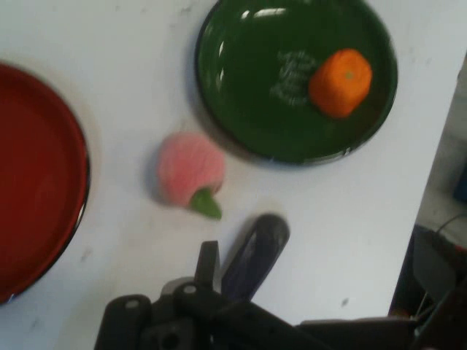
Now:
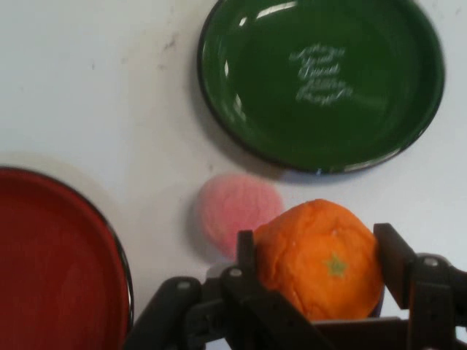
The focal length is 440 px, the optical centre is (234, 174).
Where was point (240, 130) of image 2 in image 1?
[214, 101]
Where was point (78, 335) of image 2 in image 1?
[35, 221]
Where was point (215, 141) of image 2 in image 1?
[193, 105]
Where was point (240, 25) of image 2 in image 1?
[243, 15]
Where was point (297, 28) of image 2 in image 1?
[291, 32]
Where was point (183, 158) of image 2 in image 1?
[162, 110]
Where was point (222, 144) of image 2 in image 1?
[197, 109]
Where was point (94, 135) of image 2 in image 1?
[95, 68]
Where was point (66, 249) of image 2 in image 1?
[45, 151]
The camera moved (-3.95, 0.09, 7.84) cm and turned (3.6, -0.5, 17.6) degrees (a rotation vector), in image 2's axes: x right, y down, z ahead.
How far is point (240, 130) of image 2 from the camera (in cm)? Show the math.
Match in image 1: (214, 101)
Lens distortion: small
Without the rotation = (214, 101) rotated by (-3.6, 0.5, -17.6) degrees = (201, 138)
Shift in x = 201 - 240 = -39 px
Pixels from centre = 201 - 234 = -33 px
Depth = (focal length * move right - pixels from centre * move ahead) / shift = (440 * (-3.95) - (-33) * 7.84) / (-39) = (-1738 - (-258.72)) / (-39) = -1479.28 / (-39) = 37.9 cm
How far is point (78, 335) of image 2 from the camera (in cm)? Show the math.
Match in image 1: (35, 221)
Lens distortion: small
Without the rotation = (35, 221) rotated by (-3.6, 0.5, -17.6) degrees = (65, 307)
Shift in y = 307 - 335 = -28 px
Pixels from centre = 307 - 174 = 133 px
Depth = (focal length * move down - pixels from centre * move ahead) / shift = (440 * 0.09 - 133 * 7.84) / (-28) = (39.6 - 1042.72) / (-28) = -1003.12 / (-28) = 35.8 cm
